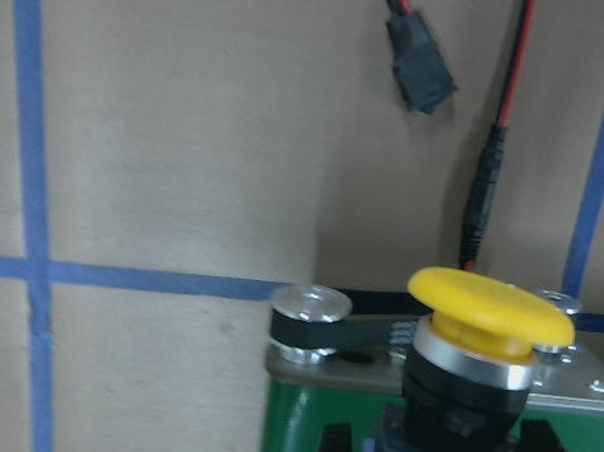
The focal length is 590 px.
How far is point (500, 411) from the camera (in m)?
0.142
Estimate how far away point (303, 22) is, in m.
0.233
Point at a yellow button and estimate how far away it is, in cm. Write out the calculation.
Position in the image: (491, 318)
Endpoints: (409, 289), (565, 346)
Size in pixels = √((565 - 409)² + (346 - 289)²) = 166 px
Actual size ≈ 4.2 cm
Depth = focal length × actual size / size in pixels = 590 × 4.2 / 166 = 14.9 cm
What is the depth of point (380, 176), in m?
0.255
